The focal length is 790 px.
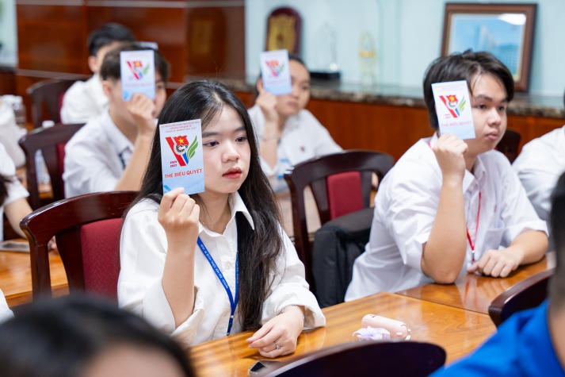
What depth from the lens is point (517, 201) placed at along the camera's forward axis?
2.57 metres

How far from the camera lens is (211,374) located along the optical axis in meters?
1.58

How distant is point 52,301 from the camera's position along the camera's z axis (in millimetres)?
614

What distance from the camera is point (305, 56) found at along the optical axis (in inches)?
226

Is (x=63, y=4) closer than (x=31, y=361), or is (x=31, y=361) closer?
(x=31, y=361)

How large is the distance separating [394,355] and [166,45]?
4.99 metres

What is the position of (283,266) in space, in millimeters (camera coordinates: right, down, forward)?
(2, 195, 1996)

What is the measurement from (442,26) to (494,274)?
3.00 metres

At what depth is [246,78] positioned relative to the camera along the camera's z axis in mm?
5762

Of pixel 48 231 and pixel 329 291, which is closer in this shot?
pixel 48 231

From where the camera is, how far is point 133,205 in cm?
193

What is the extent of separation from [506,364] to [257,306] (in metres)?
1.14

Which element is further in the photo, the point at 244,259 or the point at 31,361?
the point at 244,259

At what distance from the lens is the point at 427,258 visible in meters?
2.24

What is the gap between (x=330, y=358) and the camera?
1.09 meters

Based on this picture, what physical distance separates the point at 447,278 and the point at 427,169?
0.37 meters

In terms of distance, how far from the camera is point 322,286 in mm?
2646

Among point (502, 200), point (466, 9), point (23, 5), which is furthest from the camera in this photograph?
point (23, 5)

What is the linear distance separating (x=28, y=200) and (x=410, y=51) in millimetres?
2859

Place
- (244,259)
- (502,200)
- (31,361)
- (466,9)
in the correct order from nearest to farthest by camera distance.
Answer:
(31,361), (244,259), (502,200), (466,9)

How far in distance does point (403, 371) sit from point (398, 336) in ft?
2.02

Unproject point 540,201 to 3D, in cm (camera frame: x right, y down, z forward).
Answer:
(94, 5, 289)

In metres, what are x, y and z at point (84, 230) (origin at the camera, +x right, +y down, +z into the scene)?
(-0.52, 0.11, 2.10)
